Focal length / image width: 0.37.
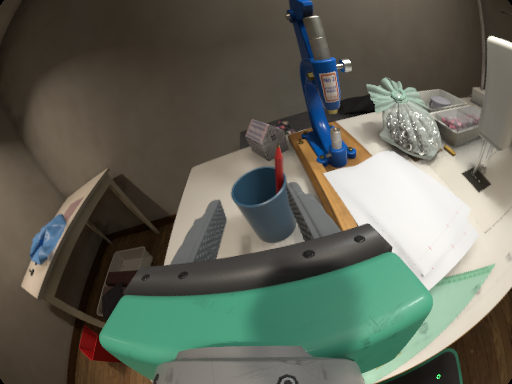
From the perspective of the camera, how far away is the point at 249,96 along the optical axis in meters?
0.97

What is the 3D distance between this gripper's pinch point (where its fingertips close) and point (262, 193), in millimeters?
112

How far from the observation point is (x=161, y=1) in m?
0.54

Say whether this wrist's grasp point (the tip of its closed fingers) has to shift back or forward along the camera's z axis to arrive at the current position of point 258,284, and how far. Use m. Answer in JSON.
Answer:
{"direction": "back", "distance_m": 0.128}

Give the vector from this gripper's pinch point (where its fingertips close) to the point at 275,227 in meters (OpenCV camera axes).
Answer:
(0.026, 0.036, 0.062)

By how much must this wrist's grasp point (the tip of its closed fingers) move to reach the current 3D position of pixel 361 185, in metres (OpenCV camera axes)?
(0.162, -0.020, 0.076)

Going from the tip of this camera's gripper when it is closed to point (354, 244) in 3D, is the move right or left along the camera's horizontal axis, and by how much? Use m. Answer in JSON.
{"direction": "right", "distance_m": 0.037}

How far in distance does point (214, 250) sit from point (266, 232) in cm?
13.0

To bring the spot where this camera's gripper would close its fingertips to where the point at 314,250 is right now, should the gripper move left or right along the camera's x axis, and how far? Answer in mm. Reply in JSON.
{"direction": "right", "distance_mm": 22}

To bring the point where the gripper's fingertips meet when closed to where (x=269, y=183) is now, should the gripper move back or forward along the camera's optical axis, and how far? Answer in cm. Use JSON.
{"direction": "forward", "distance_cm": 9.7}

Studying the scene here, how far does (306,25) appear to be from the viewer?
0.569 ft

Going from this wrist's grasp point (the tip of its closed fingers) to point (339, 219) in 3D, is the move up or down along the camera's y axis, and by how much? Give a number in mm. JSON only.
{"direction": "down", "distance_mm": 26}

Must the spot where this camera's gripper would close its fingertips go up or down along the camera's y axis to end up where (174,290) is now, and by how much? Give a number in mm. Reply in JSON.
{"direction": "down", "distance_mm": 27}

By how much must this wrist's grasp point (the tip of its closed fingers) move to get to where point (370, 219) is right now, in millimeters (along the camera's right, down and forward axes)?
(151, 26, 32)

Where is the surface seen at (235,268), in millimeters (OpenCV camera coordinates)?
(-8, 29, 68)

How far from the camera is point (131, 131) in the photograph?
1.03 meters

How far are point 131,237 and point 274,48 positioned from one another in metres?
2.09

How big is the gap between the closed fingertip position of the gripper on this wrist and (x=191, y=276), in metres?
0.12

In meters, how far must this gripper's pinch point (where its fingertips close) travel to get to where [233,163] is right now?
0.31

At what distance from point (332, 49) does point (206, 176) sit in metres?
0.97
